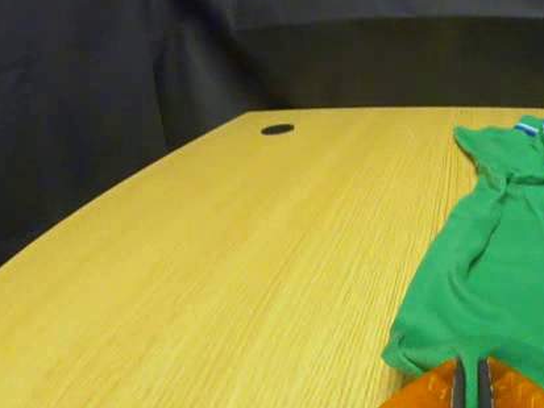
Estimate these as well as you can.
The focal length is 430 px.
Tell me how far into the scene the wooden table at pixel <202, 294> sits, measured from the camera.

The camera is 303 mm from the wooden table at pixel <202, 294>.

Tell me how far into the scene the spot at <464, 250> sits, measured from the camera.

The camera is 264 mm from the spot at <464, 250>.

Tell me how far into the scene the spot at <456, 313> sits, measured from the camera.

The camera is 216 mm from the spot at <456, 313>.

